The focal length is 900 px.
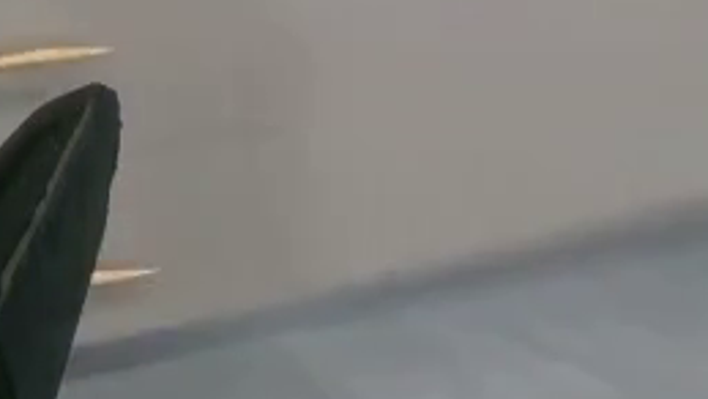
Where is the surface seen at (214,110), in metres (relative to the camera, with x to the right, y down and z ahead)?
(-0.110, -0.072, 0.711)

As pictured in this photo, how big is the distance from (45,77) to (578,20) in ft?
1.43

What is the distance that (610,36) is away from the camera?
2.565 feet

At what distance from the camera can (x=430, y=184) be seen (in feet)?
2.77

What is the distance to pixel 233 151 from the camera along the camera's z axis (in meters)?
0.74

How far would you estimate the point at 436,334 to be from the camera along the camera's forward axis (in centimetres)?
97.9

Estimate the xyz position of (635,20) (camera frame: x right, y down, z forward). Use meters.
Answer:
(0.252, -0.161, 0.778)

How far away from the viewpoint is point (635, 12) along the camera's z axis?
770 millimetres

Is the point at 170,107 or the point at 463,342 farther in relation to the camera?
the point at 463,342

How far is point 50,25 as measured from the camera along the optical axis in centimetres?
62.2

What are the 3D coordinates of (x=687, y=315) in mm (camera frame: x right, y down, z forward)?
(374, 130, 993)

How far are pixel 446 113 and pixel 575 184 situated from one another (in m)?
0.20

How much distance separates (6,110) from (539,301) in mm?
605

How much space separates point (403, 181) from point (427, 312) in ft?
0.73

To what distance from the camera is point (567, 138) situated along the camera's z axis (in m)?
0.86

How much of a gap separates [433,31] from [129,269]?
0.34m

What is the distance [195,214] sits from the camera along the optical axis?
78.0cm

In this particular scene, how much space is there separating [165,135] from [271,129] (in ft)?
0.28

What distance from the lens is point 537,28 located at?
0.75 meters
